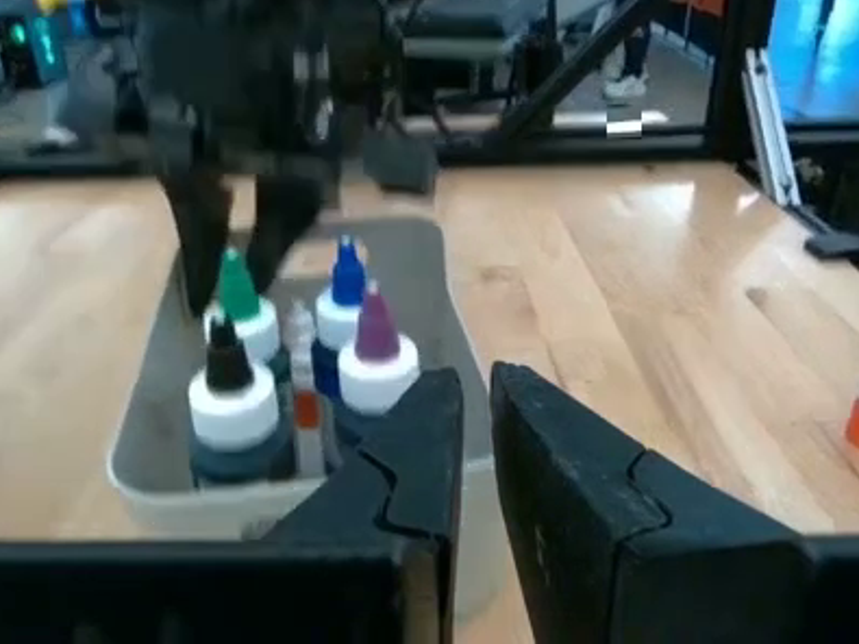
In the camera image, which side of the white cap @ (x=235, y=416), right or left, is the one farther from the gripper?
left
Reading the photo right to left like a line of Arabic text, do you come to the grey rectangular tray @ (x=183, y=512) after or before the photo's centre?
after
